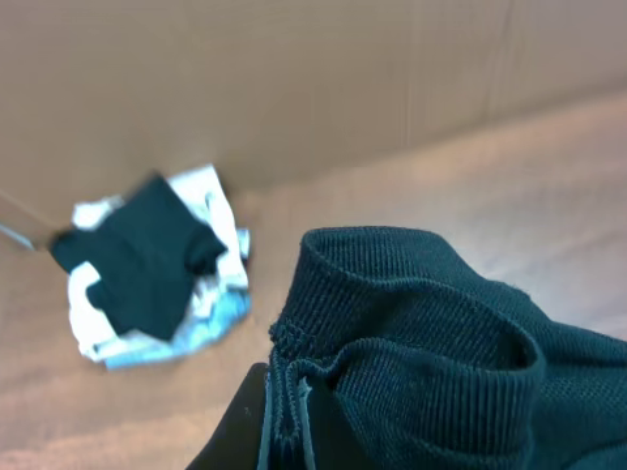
* **the point at (350,135) depth value (mm):** 713
* **the point at (267,54) z distance from camera (mm):** 543
* **the point at (89,285) z distance from camera (mm):** 569
* **camera-to-point at (495,84) distance (mm):** 690
* **further back: the point at (72,439) or the point at (99,63):** point at (72,439)
* **estimated depth of the point at (32,255) (mm):** 798
* **measured distance the point at (350,135) to the point at (89,285) (mm):** 463
